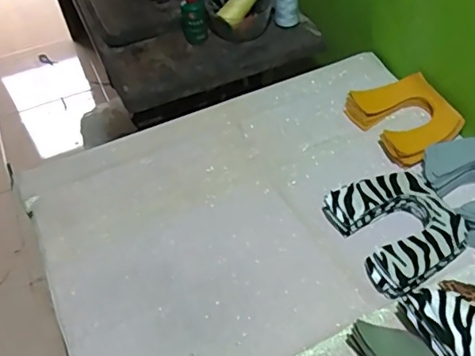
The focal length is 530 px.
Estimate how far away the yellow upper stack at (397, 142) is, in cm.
80.1
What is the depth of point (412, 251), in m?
0.651
